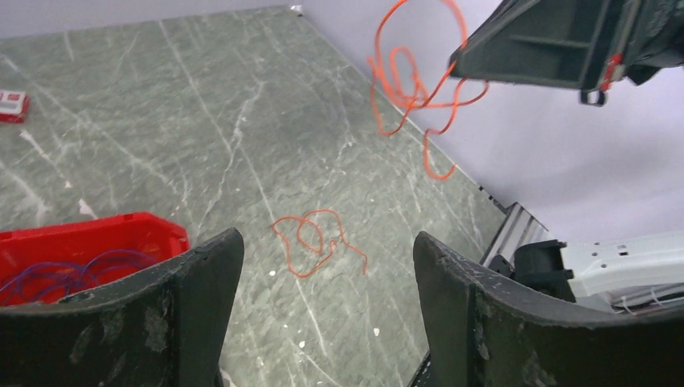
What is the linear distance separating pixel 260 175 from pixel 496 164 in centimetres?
52.6

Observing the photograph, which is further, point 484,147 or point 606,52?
point 484,147

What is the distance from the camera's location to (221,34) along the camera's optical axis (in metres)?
0.669

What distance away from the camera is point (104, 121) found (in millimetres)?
465

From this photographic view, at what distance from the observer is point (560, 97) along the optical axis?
63.7cm

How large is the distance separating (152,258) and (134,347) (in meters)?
0.365

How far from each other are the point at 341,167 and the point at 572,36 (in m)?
0.430

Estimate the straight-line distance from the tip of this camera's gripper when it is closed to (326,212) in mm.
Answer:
393

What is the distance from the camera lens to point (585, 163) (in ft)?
2.170

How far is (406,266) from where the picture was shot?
54.9cm

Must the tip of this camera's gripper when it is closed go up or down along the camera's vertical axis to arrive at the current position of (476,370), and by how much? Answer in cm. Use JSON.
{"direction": "down", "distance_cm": 2.3}

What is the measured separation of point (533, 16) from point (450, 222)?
0.490 metres

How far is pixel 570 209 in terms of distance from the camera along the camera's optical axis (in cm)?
71.8

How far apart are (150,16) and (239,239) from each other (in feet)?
2.096

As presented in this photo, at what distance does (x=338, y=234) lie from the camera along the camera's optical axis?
0.527m

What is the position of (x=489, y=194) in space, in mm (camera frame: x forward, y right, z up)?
(800, 341, 2)

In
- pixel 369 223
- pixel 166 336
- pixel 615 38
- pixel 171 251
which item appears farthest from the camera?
pixel 369 223

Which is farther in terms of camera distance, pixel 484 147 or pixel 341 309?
pixel 484 147

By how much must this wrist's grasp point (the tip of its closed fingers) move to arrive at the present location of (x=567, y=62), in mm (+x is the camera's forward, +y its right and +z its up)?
(58, 142, 98)

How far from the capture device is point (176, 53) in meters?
0.590

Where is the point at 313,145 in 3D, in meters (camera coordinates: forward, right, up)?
(0.609, -0.048, 0.088)

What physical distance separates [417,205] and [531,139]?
285mm

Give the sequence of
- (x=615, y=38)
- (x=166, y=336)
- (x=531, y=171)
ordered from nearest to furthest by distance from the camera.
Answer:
1. (x=166, y=336)
2. (x=615, y=38)
3. (x=531, y=171)

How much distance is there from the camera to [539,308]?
7.2 centimetres

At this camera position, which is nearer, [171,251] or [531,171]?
[171,251]

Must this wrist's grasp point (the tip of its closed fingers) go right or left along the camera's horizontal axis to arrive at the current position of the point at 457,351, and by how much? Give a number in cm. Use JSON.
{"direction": "right", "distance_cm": 3.8}

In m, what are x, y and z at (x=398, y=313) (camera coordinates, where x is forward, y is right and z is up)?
(0.496, 0.081, -0.168)
